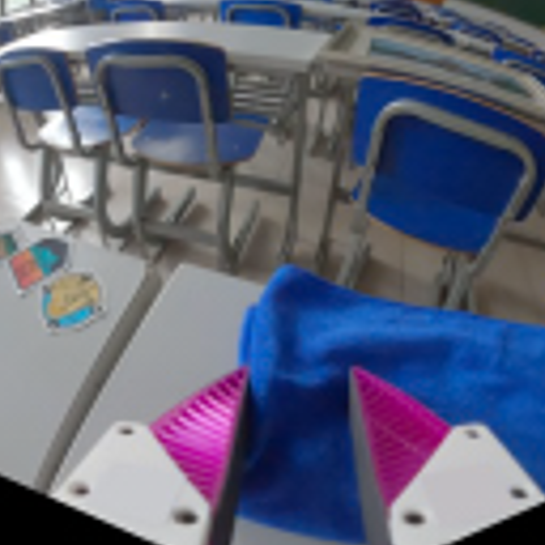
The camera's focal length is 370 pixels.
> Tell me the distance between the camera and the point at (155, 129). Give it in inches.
43 inches
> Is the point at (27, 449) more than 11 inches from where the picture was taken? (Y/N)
N
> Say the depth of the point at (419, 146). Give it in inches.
24 inches
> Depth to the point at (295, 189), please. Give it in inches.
49 inches
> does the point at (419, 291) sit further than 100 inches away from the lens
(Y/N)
N
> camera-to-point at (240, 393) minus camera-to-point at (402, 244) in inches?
-52 inches
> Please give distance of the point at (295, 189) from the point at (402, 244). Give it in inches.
21 inches
